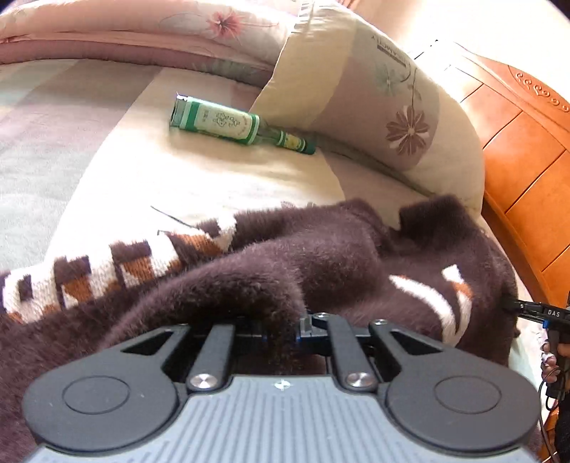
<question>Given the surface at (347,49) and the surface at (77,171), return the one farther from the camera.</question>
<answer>the surface at (347,49)</answer>
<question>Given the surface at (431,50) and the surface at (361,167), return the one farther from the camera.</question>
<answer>the surface at (431,50)</answer>
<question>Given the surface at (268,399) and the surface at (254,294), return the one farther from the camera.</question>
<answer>the surface at (254,294)</answer>
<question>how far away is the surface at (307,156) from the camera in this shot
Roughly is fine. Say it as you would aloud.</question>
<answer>four hundred thirty-three millimetres</answer>
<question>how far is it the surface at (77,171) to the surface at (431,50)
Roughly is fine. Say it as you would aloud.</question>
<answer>one thousand six hundred forty-seven millimetres</answer>
